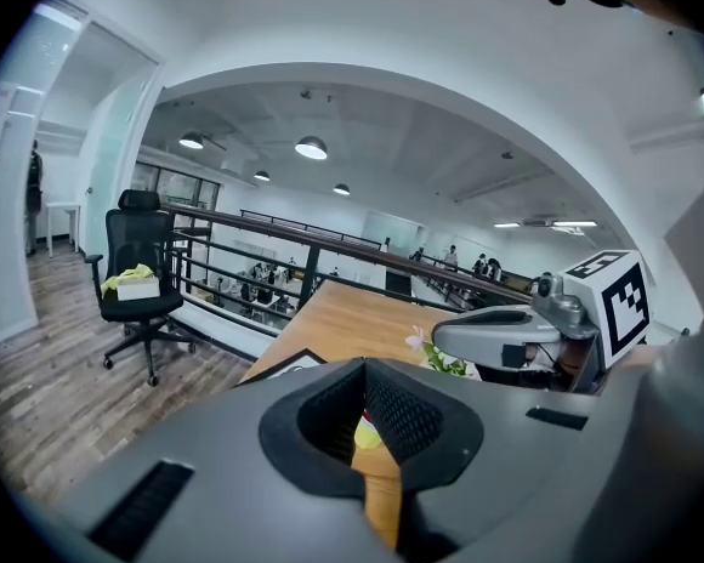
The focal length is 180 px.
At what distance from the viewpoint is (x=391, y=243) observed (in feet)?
21.305

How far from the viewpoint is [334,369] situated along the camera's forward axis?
9.6cm

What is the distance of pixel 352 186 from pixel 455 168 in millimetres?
3372

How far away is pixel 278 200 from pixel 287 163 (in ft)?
4.704

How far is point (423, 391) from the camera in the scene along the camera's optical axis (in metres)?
0.069

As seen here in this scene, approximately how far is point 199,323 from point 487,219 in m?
8.090

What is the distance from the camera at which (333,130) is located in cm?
379.7

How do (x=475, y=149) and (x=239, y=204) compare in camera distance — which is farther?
(x=239, y=204)

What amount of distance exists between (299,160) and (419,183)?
430.2 cm

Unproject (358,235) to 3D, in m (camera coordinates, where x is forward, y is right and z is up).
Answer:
(6.560, 0.238, 1.667)

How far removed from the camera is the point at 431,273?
105.4 centimetres

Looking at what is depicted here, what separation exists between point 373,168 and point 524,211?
530.5cm

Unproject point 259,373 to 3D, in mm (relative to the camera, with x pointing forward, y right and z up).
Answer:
(321, -182, -180)

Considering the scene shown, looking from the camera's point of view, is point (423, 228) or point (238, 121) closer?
point (238, 121)

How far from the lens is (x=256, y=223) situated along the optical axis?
43.24 inches

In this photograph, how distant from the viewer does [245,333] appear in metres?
1.388

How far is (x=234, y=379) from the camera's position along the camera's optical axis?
1.039 meters

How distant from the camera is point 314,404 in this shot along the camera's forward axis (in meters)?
0.071

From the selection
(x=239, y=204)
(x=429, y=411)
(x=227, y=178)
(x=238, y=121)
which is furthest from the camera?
(x=239, y=204)

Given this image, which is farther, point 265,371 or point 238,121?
point 238,121

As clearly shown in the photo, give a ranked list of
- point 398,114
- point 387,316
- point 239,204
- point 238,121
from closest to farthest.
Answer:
point 387,316
point 398,114
point 238,121
point 239,204

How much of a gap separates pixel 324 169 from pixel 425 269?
6.183m

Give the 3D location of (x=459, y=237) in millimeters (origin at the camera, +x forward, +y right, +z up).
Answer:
(6047, 3973, 1626)
